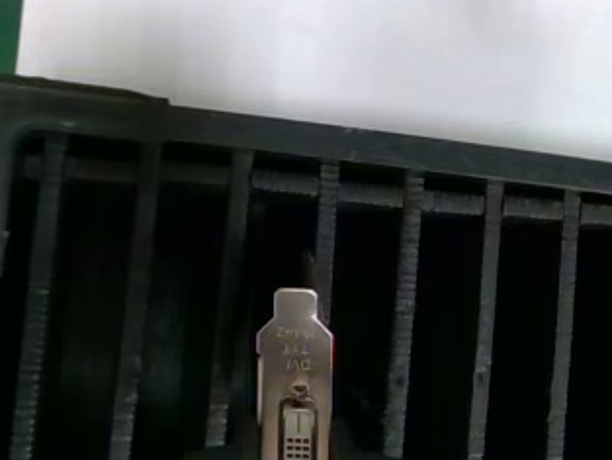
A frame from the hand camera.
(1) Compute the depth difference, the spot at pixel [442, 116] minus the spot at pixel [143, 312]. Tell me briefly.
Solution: 0.178 meters, approximately.
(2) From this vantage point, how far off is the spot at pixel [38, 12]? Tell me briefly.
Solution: Close to 0.414 meters.
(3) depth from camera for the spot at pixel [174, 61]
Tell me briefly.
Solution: That's 0.436 meters.
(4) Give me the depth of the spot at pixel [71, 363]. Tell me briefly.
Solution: Looks like 0.319 meters.
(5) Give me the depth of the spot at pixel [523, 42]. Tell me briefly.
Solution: Estimated at 0.494 meters.
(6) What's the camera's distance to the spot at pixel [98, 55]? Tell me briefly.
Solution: About 0.424 meters from the camera.
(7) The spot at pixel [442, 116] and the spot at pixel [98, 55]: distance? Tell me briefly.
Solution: approx 0.213 meters
